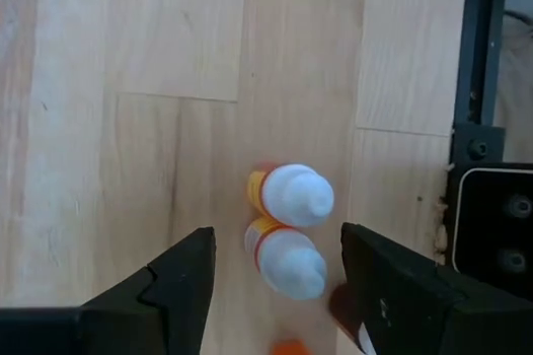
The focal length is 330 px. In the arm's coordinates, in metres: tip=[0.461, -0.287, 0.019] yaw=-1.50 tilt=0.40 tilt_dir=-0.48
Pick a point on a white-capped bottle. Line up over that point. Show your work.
White-capped bottle: at (289, 262)
Going straight down, the gripper lands at: (276, 233)
Gap right in the picture ≈ -0.003 m
Gap up in the picture ≈ -0.004 m
Picture right, in the arm's axes = (cos(yaw), sin(yaw)) = (cos(-1.50), sin(-1.50)) = (0.071, -0.997)
Picture up, in the arm's axes = (-sin(yaw), cos(yaw)) = (0.997, 0.071)
Move = gap right × picture right + gap up × picture up = -0.003 × (0.071, -0.997) + (-0.004) × (0.997, 0.071) = (-0.004, 0.003) m
Target = tip + move = (0.461, -0.287) + (-0.004, 0.003) = (0.457, -0.284) m
Distance to move = √((-0.004)² + 0.003²) = 0.005 m
Lined up already (within 0.02 m)? 0.005 < 0.02, so yes
